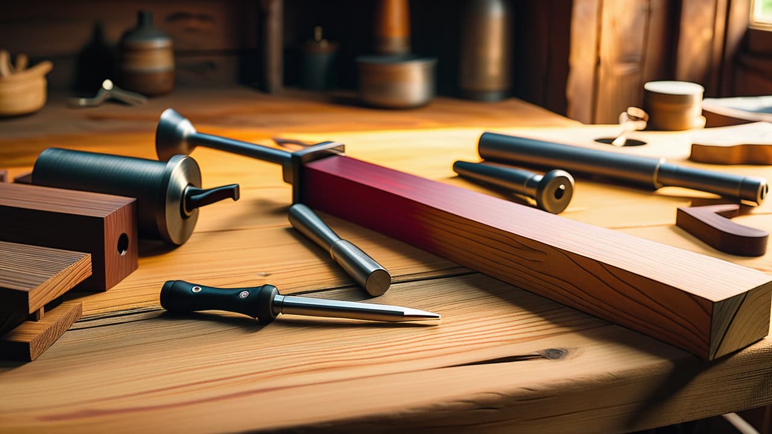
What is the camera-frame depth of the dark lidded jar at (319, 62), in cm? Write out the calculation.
Edges: (321, 26), (307, 89)
True size parallel to the image plane ≈ 17.1 cm
Size in pixels = sqrt((321 - 307)^2 + (89 - 26)^2) = 65 px
Focal length ≈ 720 px
Distance from the camera = focal length * true size / size in pixels = 720 * 17.1 / 65 = 189.4 cm
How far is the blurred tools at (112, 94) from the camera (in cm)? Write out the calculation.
Edges: (68, 101), (147, 99)
True size parallel to the image plane ≈ 18.4 cm
Size in pixels = sqrt((147 - 68)^2 + (101 - 99)^2) = 79 px
Distance from the camera = focal length * true size / size in pixels = 720 * 18.4 / 79 = 167.7 cm
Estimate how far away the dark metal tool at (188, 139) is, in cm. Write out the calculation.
Edges: (160, 115), (344, 152)
True size parallel to the image plane ≈ 25.6 cm
Size in pixels = sqrt((344 - 160)^2 + (152 - 115)^2) = 188 px
Distance from the camera = focal length * true size / size in pixels = 720 * 25.6 / 188 = 98.0 cm
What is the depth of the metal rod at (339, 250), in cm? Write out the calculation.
Edges: (292, 205), (387, 290)
True size parallel to the image plane ≈ 12.6 cm
Size in pixels = sqrt((387 - 292)^2 + (290 - 205)^2) = 127 px
Distance from the camera = focal length * true size / size in pixels = 720 * 12.6 / 127 = 71.4 cm
